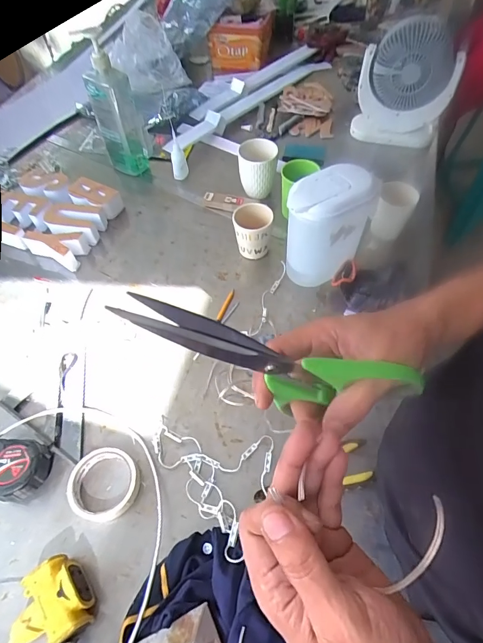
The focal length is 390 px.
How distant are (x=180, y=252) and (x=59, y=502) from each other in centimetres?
50.0

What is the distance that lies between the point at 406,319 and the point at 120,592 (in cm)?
47.2

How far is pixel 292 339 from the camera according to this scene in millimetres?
279

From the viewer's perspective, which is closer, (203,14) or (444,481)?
(444,481)

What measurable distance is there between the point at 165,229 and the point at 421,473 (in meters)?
0.725

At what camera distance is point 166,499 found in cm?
53.0

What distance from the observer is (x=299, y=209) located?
1.894 ft

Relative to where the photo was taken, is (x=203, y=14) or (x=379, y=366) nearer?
(x=379, y=366)

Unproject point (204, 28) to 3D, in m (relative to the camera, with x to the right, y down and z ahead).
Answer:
(-0.129, -1.037, 1.361)

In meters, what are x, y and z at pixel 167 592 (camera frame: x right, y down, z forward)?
(-0.084, 0.310, 0.439)

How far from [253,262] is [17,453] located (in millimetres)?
514

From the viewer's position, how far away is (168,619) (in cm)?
41.6

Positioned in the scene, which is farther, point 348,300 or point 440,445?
point 348,300

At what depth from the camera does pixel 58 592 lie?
1.439 feet

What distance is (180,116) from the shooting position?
1.127m

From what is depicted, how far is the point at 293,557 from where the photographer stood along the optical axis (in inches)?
7.71

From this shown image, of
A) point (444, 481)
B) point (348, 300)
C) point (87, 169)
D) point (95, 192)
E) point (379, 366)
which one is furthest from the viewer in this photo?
point (87, 169)

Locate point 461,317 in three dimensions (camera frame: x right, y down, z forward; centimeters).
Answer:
(17.1, -0.3, 30.0)

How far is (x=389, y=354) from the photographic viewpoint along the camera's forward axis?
0.276m

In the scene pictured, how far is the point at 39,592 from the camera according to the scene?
44.2 centimetres

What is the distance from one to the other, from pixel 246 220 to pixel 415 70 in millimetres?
531

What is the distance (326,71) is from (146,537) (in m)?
1.442

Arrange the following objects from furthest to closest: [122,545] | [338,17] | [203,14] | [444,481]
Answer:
[338,17], [203,14], [122,545], [444,481]
